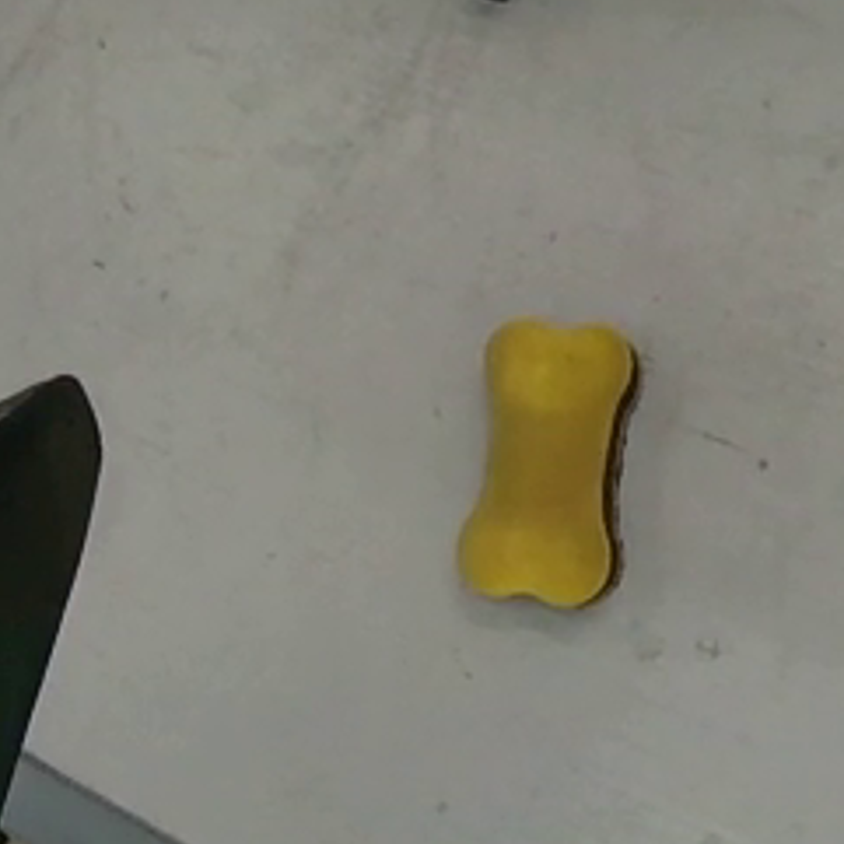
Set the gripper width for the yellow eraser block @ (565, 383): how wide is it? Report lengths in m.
Approx. 0.035 metres.
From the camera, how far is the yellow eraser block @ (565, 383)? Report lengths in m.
Approx. 0.359 metres.
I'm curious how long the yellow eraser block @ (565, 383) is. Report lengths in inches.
Approx. 2.7 inches.
